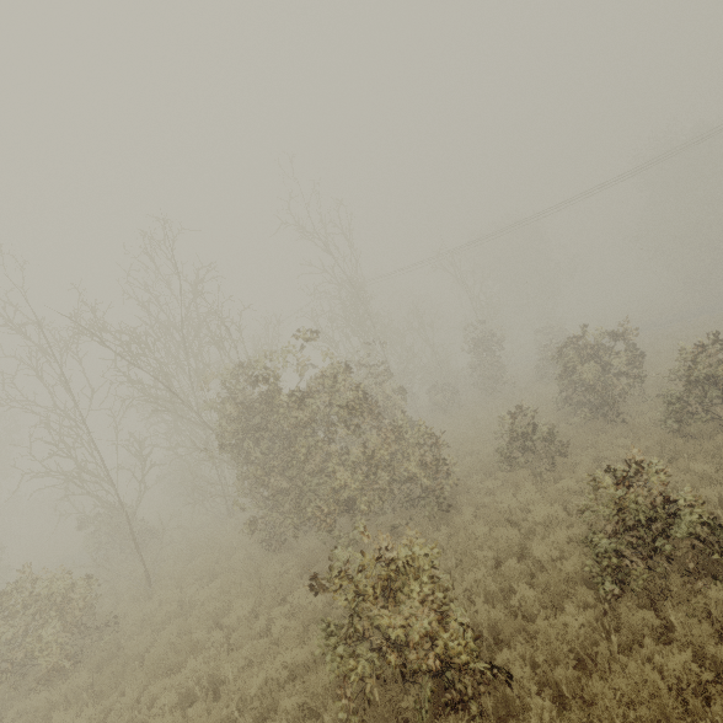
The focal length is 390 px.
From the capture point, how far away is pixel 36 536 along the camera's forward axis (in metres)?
29.3

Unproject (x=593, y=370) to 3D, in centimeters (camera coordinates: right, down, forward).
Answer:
(832, 32, 1433)

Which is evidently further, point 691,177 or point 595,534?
point 691,177

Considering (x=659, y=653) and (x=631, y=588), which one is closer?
(x=659, y=653)

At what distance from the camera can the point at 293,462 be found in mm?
9914

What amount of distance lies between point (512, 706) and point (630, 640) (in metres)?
2.02

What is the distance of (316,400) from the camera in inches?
399

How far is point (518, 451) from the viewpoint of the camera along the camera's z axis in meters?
12.8

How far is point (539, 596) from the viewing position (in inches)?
281

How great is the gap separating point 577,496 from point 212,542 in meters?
12.8

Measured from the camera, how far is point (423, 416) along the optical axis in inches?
1080

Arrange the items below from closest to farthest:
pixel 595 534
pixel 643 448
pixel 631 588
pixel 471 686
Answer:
pixel 471 686 → pixel 631 588 → pixel 595 534 → pixel 643 448

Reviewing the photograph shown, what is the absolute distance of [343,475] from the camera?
33.6 ft

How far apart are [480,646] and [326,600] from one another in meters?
3.86

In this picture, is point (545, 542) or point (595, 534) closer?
point (595, 534)

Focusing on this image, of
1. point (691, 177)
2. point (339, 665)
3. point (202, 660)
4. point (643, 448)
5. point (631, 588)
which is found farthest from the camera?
point (691, 177)

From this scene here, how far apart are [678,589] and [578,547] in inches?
86.2

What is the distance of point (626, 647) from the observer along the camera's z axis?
5998 millimetres

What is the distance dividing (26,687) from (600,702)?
1213 cm

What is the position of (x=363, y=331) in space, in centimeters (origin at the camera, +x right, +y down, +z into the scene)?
(9, -168, 2171)

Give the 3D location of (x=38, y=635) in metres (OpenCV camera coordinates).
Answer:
(-7.80, 6.60, 9.57)

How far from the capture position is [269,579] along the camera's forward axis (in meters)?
11.2
